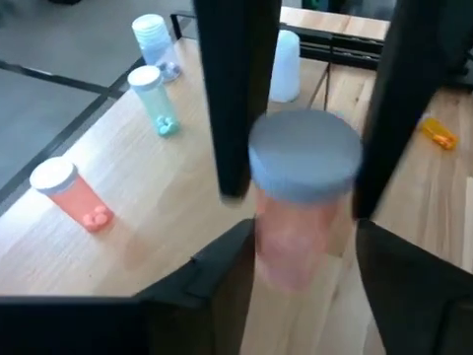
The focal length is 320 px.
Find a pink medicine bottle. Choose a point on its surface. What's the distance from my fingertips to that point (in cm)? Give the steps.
Where the fingertips would meet: at (312, 236), depth: about 11.0 cm
Pink medicine bottle: at (56, 180), depth: about 20.1 cm
Forward = object depth - fingertip depth = 20.1 - 11.0 = 9.1 cm
Right of the fingertips: about -15.4 cm
Down from the fingertips: about -1.9 cm
Distance = sqrt(forward^2 + right^2 + down^2) = sqrt(9.1^2 + (-15.4)^2 + (-1.9)^2) = 18.0 cm
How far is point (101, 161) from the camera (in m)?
0.291
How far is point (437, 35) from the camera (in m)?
0.075
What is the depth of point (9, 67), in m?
2.127
